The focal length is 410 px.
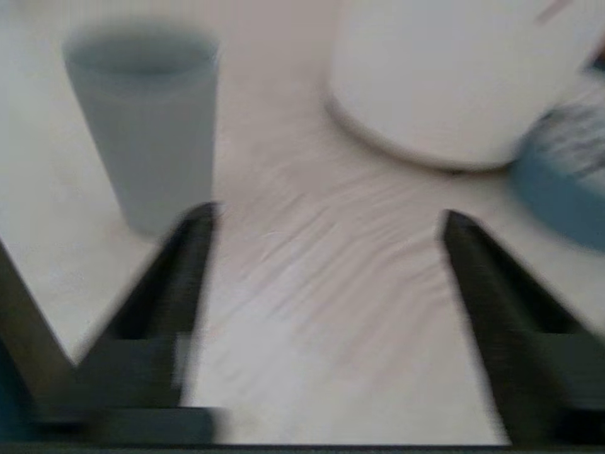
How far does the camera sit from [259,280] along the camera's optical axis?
246 millimetres

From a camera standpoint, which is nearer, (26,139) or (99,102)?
(99,102)

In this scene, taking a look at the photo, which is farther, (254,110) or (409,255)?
(254,110)

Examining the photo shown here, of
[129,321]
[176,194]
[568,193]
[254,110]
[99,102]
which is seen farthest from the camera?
[254,110]

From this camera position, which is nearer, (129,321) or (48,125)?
(129,321)

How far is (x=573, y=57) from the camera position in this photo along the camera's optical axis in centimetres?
28.4

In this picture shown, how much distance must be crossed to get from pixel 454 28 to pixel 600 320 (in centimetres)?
21.0

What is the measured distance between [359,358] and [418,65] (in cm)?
20.8

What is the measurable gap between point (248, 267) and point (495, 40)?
0.216m

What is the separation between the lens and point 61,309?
0.700 feet

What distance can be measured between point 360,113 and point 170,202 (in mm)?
186

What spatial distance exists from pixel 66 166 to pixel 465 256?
0.295m

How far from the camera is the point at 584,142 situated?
310 mm

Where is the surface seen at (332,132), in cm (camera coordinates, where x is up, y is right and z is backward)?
(8.4, 2.6, -37.0)

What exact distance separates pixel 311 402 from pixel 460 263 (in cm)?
12.3

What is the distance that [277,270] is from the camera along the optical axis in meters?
0.254

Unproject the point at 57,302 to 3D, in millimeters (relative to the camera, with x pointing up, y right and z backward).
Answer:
(-41, -134, -217)

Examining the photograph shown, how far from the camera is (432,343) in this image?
0.232 meters

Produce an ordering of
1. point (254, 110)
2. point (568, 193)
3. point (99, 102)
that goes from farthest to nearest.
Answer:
1. point (254, 110)
2. point (568, 193)
3. point (99, 102)

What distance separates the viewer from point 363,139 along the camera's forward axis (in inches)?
14.50

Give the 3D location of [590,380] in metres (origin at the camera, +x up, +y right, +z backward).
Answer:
(-0.025, 0.046, -0.066)

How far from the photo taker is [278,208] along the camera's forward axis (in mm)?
293

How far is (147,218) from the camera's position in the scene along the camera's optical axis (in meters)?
0.250
